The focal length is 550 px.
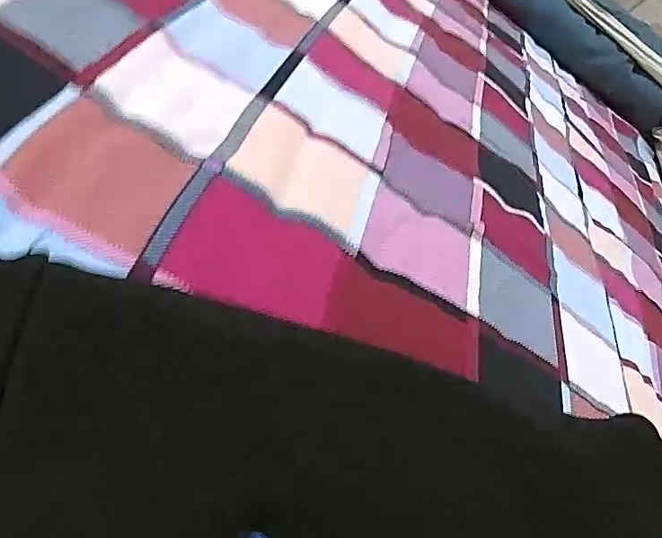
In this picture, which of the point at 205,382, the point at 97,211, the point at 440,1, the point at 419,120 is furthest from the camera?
the point at 440,1

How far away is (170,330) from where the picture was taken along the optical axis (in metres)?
0.14

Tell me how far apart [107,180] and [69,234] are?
0.091 ft

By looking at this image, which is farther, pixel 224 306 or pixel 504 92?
pixel 504 92

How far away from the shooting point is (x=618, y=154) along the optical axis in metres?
0.65

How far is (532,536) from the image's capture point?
0.512ft

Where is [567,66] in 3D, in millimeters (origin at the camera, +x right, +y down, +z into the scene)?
(334, -326, 749)

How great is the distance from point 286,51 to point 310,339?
7.66 inches

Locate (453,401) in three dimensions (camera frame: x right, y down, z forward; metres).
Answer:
(0.040, 0.044, 0.176)

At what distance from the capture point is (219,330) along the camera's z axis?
15.0 cm

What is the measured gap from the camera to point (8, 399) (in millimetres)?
110

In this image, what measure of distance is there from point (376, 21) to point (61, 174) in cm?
30.3

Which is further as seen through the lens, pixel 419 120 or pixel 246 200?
pixel 419 120

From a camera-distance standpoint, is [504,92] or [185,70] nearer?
[185,70]

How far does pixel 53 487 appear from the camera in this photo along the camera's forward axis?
10.5cm

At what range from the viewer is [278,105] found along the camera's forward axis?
25.8 centimetres

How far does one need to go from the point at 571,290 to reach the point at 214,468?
0.27 m

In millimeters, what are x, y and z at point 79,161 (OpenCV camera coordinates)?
(-88, -40, 174)

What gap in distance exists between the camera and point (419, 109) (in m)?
0.35

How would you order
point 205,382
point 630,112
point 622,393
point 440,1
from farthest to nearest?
1. point 630,112
2. point 440,1
3. point 622,393
4. point 205,382

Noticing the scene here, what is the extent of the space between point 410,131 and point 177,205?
0.17 meters

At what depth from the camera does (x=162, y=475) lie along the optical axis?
0.12 meters

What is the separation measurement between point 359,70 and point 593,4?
0.61m
